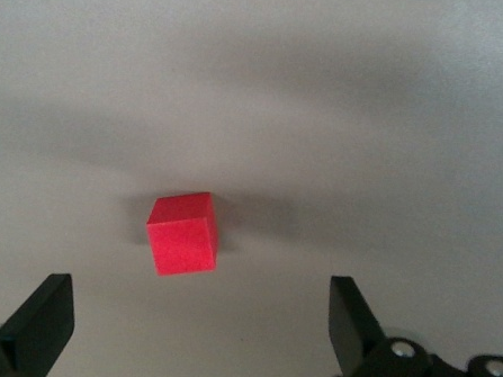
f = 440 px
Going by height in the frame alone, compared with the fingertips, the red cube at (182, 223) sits higher.
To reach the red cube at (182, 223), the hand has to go left.
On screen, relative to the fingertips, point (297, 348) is lower.
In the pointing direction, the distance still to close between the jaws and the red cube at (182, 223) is 2.8 in.
